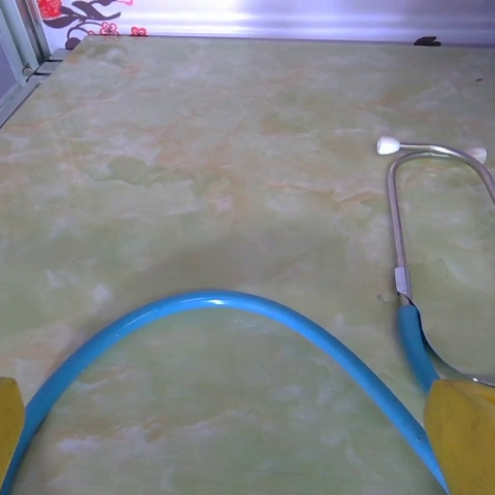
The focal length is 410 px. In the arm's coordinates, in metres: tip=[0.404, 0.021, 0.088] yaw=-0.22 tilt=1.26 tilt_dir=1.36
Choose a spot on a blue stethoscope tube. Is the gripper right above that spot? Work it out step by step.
Blue stethoscope tube: pixel (226, 299)
Where the gripper would land: (227, 465)
Offset right in the image ≈ -0.001 m
Offset up in the image ≈ 0.069 m
Image right, in the arm's axes = (cos(yaw), sin(yaw)) = (cos(-0.22), sin(-0.22)) = (0.976, -0.218)
Image up, in the arm's axes = (-sin(yaw), cos(yaw)) = (0.218, 0.976)
Move = offset right · image right + offset up · image up = -0.001 · (0.976, -0.218) + 0.069 · (0.218, 0.976) = (0.014, 0.068) m
Target = tip + move = (0.404, 0.021) + (0.014, 0.068) = (0.418, 0.089) m
Distance to move = √(0.014² + 0.068²) = 0.069 m
Lined up (within 0.02 m)? 0.069 ≥ 0.02, so no
